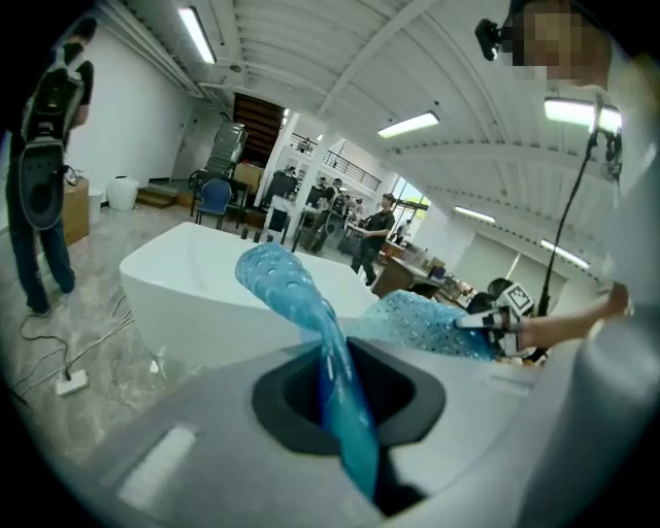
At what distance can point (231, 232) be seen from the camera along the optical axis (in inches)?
98.05

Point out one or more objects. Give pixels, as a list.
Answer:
- blue mat (308, 320)

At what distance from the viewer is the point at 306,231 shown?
3390mm

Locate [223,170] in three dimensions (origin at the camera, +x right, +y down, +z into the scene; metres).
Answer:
(-2.441, -1.943, 2.594)

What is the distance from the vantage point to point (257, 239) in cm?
115.8

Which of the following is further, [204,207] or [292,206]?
[292,206]

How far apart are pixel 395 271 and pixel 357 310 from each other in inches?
49.04

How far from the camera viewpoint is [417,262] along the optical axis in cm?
578.4

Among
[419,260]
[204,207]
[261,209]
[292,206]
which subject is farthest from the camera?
[419,260]

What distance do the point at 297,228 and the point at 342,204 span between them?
126.1cm

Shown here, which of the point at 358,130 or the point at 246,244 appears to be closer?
the point at 246,244

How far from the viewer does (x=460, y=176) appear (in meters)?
2.72

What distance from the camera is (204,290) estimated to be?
53.0 centimetres

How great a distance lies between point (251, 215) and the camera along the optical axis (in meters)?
3.10

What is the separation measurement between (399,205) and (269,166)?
4.81 meters

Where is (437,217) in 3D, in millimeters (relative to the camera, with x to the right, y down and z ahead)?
(3813, -1712, 5255)

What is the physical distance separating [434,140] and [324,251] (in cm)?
327.0

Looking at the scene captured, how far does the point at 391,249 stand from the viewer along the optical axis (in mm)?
4595
